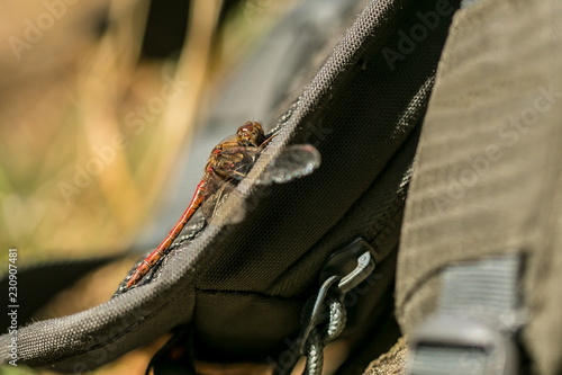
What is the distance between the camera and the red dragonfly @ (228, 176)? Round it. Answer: about 0.19 metres
